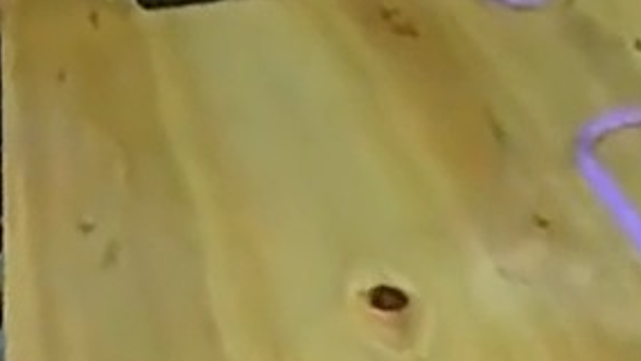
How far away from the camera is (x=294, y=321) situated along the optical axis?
0.646 metres

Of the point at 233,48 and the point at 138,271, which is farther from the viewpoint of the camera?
the point at 233,48

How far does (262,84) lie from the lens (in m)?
0.849

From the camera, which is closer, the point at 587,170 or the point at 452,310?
the point at 452,310

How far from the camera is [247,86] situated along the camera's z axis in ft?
2.768

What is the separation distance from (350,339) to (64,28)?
1.283ft

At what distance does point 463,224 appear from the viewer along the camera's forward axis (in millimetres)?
705

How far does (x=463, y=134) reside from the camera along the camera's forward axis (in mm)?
789

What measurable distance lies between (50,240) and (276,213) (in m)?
0.114

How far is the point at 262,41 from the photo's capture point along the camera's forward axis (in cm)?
89.6

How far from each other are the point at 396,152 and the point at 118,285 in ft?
0.609

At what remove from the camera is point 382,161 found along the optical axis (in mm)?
771

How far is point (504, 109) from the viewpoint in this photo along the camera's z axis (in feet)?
2.660

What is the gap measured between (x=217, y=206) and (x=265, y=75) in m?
0.139

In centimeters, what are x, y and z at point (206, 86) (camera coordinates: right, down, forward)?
(-6.8, -5.6, 84.8)

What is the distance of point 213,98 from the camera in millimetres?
836

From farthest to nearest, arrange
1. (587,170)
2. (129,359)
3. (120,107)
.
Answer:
1. (120,107)
2. (587,170)
3. (129,359)

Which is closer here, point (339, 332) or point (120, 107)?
point (339, 332)

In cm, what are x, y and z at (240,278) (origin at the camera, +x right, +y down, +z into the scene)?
(-3.8, 4.7, 67.9)

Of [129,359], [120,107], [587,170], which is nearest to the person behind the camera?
[129,359]

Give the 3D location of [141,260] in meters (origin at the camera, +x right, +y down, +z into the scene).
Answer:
(-0.086, 0.038, 0.688)

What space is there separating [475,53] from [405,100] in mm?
75

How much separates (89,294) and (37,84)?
9.86 inches
